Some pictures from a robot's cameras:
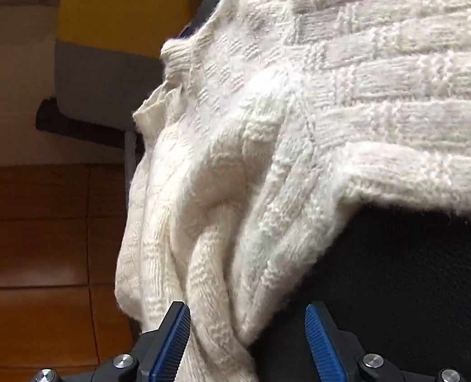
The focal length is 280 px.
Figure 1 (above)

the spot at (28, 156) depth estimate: 49.9 inches.
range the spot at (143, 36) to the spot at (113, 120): 15.3 inches.
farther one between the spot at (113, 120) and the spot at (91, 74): The spot at (113, 120).
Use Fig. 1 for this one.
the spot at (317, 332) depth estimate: 3.6 inches.
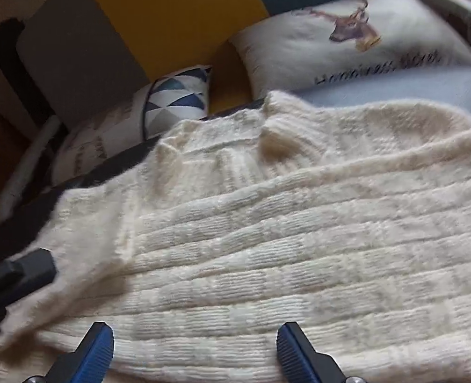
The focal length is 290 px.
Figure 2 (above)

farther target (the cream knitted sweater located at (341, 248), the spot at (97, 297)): The spot at (97, 297).
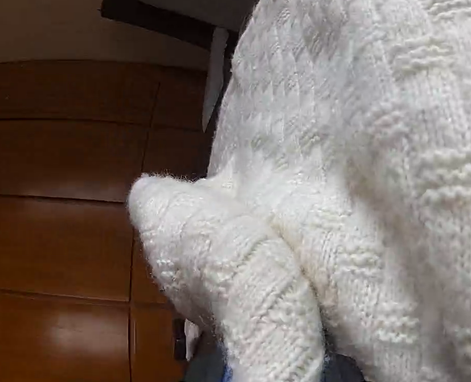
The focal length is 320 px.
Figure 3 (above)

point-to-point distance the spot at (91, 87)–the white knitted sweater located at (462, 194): 63.3 inches.
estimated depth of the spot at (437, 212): 2.5 inches.
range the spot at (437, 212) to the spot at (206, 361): 3.2 inches.
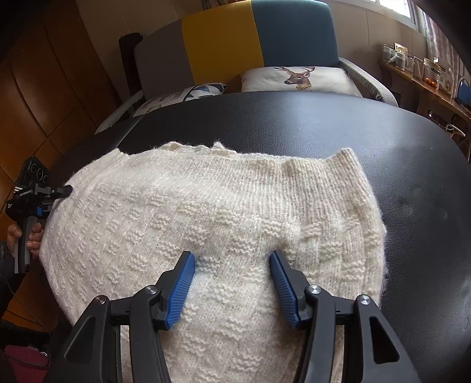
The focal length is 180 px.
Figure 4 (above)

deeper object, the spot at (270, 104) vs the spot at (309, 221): The spot at (270, 104).
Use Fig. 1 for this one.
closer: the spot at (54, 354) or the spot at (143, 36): The spot at (143, 36).
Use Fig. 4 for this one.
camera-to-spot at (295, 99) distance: 11.2 inches.
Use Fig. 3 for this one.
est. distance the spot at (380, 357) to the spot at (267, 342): 1.4 inches.
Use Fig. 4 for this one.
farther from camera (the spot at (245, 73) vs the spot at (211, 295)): The spot at (245, 73).
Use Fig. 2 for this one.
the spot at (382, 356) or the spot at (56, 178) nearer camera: The spot at (382, 356).
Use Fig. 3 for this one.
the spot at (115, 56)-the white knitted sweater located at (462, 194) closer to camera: The white knitted sweater located at (462, 194).
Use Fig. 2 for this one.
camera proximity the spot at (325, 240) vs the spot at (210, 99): The spot at (325, 240).
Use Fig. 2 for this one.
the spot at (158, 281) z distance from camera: 6.3 inches.
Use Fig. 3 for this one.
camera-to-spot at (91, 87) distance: 54.2 inches.
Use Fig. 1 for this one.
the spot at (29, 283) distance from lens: 38.7 inches.
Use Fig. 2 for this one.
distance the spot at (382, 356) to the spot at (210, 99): 27.2 inches.
